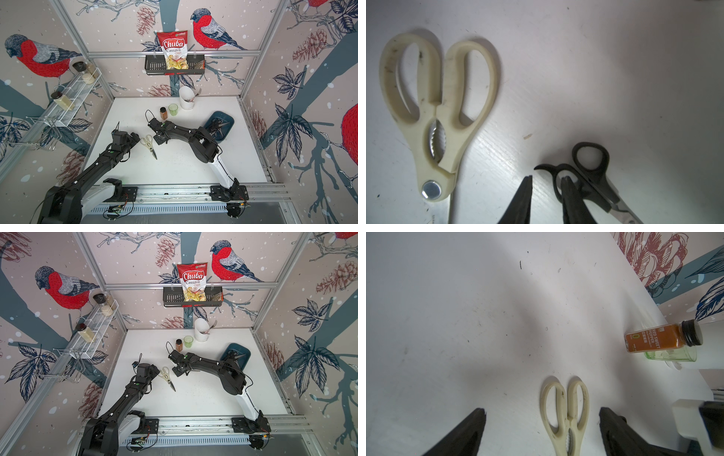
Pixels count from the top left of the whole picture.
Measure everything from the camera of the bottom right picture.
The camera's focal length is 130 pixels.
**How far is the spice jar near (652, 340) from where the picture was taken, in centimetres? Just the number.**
24.7

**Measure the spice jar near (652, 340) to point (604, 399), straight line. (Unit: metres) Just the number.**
0.145

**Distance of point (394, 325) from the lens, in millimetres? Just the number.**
113

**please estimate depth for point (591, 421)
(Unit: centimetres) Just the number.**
20.5

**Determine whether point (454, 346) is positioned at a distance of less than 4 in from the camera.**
No.

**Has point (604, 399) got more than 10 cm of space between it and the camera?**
Yes.

